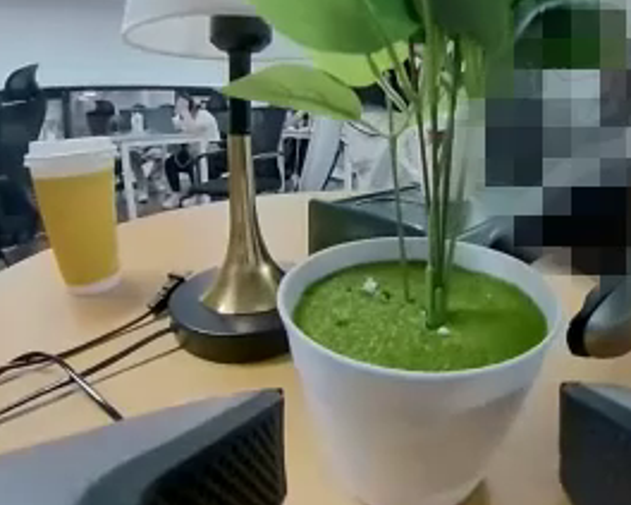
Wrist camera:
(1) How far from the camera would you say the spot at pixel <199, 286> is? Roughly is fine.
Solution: 316 millimetres
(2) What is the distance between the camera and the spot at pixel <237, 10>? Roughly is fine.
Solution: 165 millimetres
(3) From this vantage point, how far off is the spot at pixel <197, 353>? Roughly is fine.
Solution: 262 millimetres
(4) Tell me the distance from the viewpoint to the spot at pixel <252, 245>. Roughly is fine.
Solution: 280 millimetres
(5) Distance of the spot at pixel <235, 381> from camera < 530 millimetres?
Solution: Yes
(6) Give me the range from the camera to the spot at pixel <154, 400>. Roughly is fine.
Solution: 220 millimetres
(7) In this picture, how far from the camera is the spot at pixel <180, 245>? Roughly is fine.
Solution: 481 millimetres
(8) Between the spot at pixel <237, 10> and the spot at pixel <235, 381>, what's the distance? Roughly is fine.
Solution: 216 millimetres
